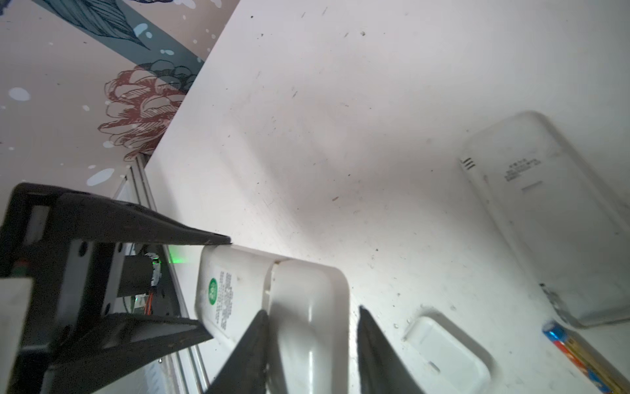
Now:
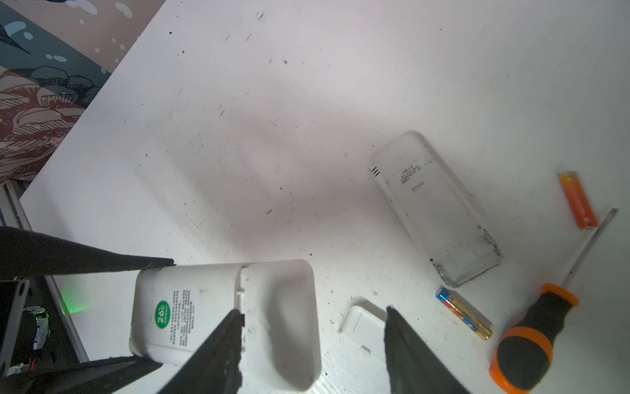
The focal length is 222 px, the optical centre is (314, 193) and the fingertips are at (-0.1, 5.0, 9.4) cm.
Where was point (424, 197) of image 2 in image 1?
[541, 202]
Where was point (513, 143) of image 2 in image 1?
out of view
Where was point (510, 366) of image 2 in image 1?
out of view
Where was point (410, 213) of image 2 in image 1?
[516, 221]
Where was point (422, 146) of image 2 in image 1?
[546, 132]
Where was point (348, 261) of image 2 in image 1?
[422, 265]
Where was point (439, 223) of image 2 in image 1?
[561, 239]
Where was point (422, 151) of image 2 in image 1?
[545, 139]
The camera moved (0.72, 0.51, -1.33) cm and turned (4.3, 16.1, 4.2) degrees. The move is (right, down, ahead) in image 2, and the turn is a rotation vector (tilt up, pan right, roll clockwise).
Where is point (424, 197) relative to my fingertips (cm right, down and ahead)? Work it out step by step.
In image 1: (541, 202)
Lens distortion: small
Corrected for the turn = (541, 202) rotated by (-4.3, -16.1, -4.2) degrees = (441, 204)
Disparity in x = 441 - 424 = 17 px
Pixels from centre = 441 - 314 = 127 px
Depth = (focal length * move right - pixels from centre * move ahead) / disparity = (222 * 0.72 - 127 * (-1.33)) / 17 = (159.84 - (-168.91)) / 17 = 328.75 / 17 = 19.3 cm
Right of the camera = (x - centre x) * depth / focal length = (424 - 314) * 19.3 / 222 = 9.6 cm
Down from the camera = (y - centre y) * depth / focal length = (197 - 193) * 19.3 / 222 = 0.3 cm
Offset = (right, down, depth) - fingertips = (9.6, 0.3, 19.3) - (-0.1, 5.0, 9.4) = (9.7, -4.7, 9.9) cm
Between the fingers? no
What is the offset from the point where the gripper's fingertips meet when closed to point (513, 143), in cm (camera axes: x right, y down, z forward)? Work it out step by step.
In image 1: out of view, so can't triangulate
Depth: about 20.2 cm
Right of the camera: about 18.2 cm
Down from the camera: about -4.3 cm
Offset = (right, down, depth) - fingertips = (18.2, -4.3, 20.2) - (-0.1, 5.0, 9.4) = (18.3, -9.3, 10.8) cm
Between the fingers? no
